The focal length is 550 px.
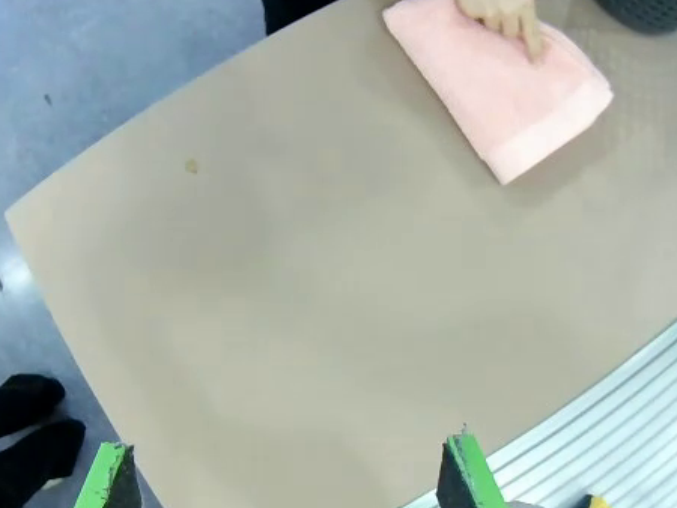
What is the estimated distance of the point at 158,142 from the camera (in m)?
0.662

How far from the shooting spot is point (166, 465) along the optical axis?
2.040 feet

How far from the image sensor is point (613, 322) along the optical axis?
2.150ft

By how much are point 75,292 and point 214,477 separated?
29.4cm

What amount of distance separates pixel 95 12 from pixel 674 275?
179.0cm

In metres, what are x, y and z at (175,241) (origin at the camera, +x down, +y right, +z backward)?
(-0.017, -0.199, -0.650)

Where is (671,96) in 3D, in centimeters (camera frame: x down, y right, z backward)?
(-24.2, 49.9, -69.0)

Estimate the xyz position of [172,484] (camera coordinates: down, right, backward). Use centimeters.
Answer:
(28.8, -20.6, -61.9)

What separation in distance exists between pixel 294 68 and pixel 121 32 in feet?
4.014

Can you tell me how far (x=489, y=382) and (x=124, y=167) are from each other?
0.533 meters

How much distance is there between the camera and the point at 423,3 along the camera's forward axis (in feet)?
2.074

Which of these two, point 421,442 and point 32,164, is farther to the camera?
point 32,164

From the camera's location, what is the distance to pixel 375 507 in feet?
2.046

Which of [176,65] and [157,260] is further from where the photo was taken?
[176,65]

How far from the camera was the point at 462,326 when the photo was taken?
0.649m

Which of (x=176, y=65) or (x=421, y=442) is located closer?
(x=421, y=442)

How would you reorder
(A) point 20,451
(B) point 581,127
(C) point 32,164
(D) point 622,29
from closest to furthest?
(B) point 581,127 < (D) point 622,29 < (A) point 20,451 < (C) point 32,164

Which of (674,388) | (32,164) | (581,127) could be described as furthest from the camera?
(32,164)

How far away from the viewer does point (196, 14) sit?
1.603 metres

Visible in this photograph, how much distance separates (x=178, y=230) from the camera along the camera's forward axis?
0.651 metres

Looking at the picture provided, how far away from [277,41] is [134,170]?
25.1 cm

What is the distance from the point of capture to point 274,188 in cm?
65.9

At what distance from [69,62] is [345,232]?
4.654 feet
